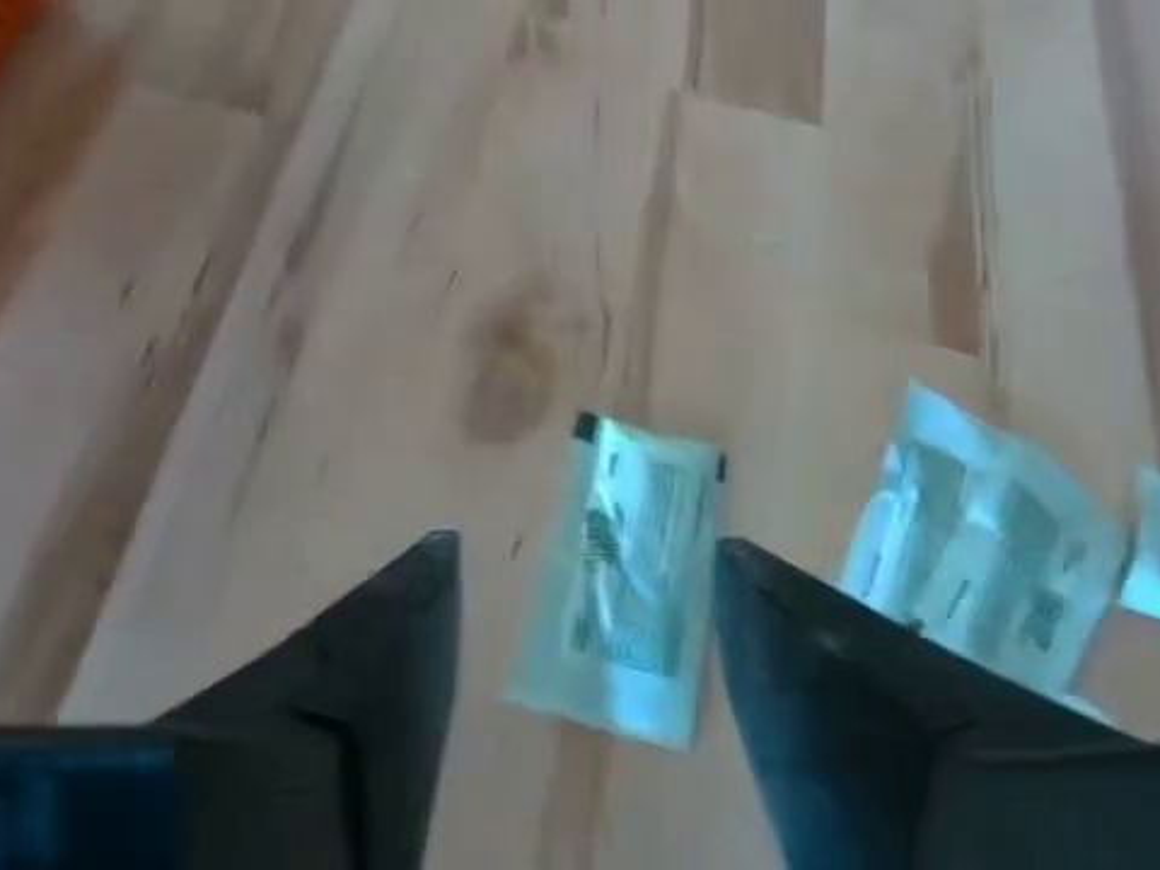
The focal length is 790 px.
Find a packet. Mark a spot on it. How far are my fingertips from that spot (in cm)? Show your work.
Where the fingertips would meet: at (600, 580), depth: about 11.0 cm
Packet: at (610, 663), depth: about 15.0 cm
Forward = object depth - fingertip depth = 15.0 - 11.0 = 4.0 cm
Right of the fingertips: about 0.6 cm
Down from the fingertips: about 2.3 cm
Distance = sqrt(forward^2 + right^2 + down^2) = sqrt(4.0^2 + 0.6^2 + 2.3^2) = 4.7 cm
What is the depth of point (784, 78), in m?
0.224
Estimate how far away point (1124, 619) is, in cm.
16.8
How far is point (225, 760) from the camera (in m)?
0.041
